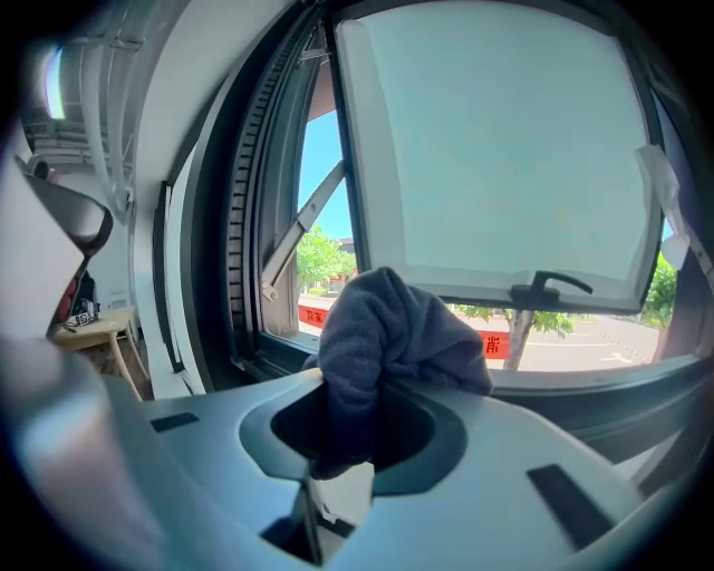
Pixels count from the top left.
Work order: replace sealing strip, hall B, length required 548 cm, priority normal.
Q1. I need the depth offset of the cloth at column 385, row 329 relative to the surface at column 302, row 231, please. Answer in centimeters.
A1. -14.6 cm

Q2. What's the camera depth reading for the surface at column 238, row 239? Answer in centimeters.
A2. 14.0 cm

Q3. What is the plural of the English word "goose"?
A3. Geese

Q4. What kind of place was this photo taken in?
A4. It was taken in an indoor room, right beside a window.

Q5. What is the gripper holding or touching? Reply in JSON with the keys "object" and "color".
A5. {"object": "cloth", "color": "dark blue-grey"}

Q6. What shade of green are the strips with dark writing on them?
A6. They're red, not green.

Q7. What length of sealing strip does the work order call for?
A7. The work order calls for 548 cm of sealing strip.

